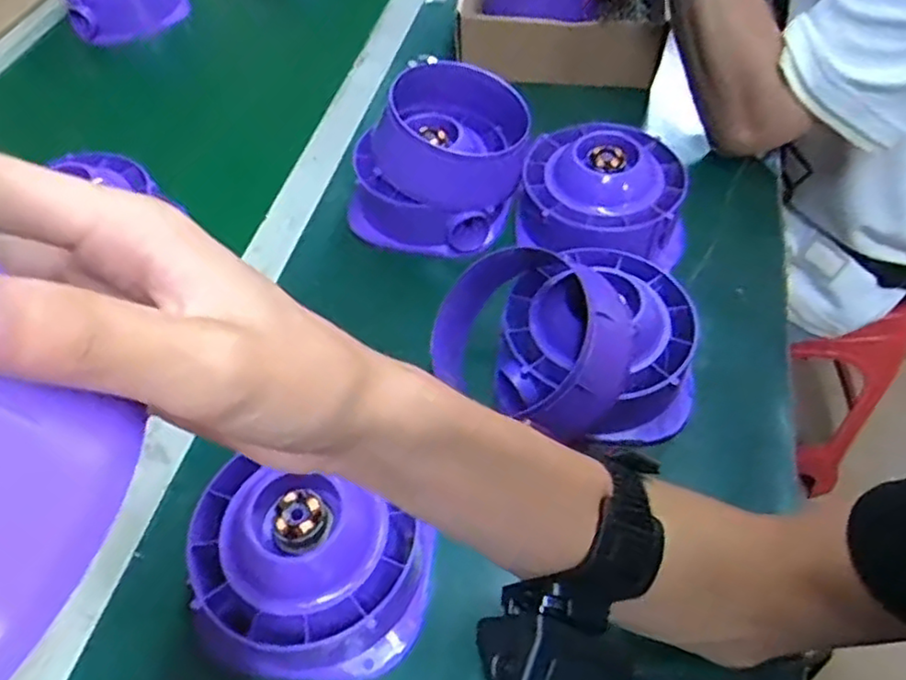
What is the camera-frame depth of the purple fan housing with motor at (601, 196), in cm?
55.4
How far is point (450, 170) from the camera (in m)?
0.523
